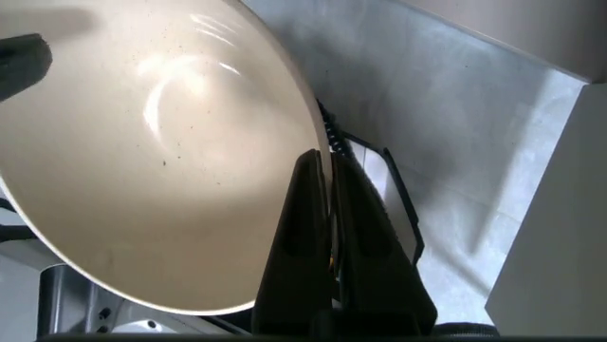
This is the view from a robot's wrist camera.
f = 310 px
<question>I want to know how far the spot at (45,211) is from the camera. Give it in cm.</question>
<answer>Around 14.2 cm</answer>
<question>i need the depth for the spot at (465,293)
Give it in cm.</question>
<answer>Around 65.9 cm</answer>
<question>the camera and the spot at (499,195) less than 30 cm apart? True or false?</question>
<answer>False</answer>
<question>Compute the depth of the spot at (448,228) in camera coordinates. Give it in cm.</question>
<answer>Around 64.0 cm</answer>
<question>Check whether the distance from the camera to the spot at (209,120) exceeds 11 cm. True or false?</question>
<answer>True</answer>
